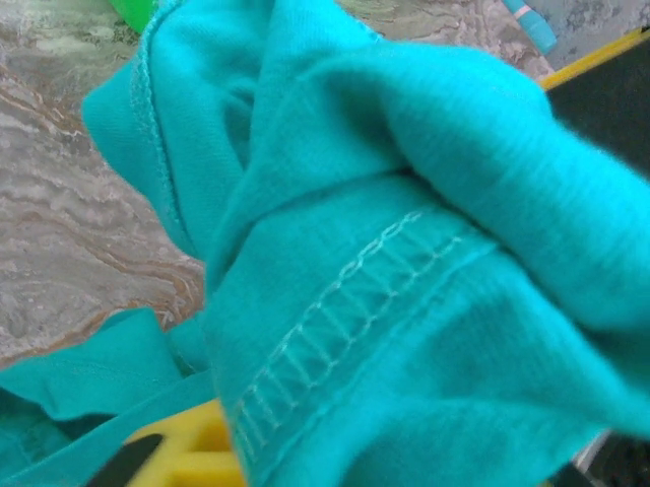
how much distance between gripper fingers and the t-shirt at (406,254)
(in mm) Reply in plain English.
Answer:
51 millimetres in a straight line.
